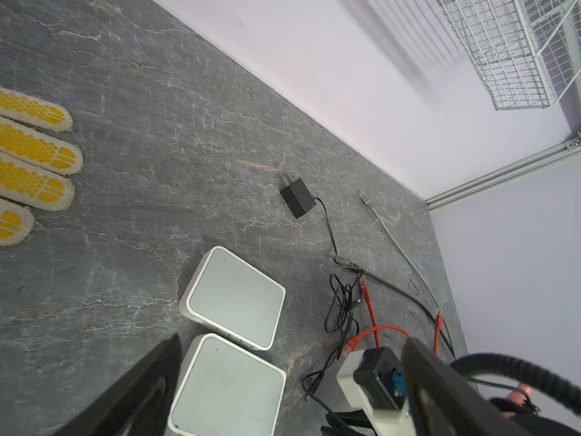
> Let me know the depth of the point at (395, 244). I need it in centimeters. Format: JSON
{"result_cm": 58}
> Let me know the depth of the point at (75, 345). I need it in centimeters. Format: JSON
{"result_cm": 18}
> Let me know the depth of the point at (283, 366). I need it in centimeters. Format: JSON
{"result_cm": 29}
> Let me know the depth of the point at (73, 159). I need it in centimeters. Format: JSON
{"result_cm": 22}
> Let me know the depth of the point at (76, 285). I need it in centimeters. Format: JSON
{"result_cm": 20}
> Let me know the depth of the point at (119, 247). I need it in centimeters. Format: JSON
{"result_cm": 22}
